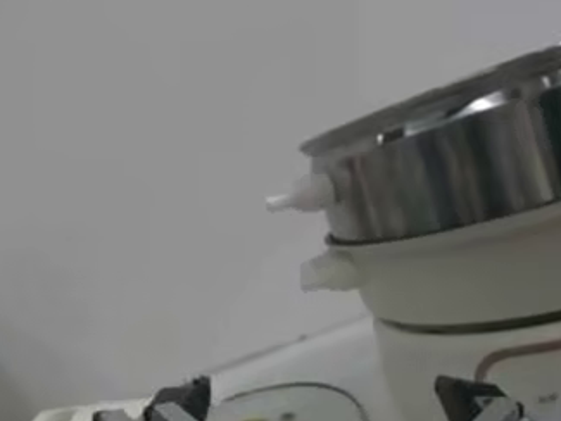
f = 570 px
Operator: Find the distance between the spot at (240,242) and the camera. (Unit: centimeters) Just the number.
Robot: 72.8
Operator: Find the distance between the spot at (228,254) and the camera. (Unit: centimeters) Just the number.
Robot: 72.9
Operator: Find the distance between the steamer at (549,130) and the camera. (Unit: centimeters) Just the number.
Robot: 26.8
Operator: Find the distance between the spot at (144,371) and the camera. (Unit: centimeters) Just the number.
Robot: 73.8
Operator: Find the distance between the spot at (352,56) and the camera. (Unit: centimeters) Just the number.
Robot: 71.6
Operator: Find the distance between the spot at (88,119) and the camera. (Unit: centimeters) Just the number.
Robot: 71.7
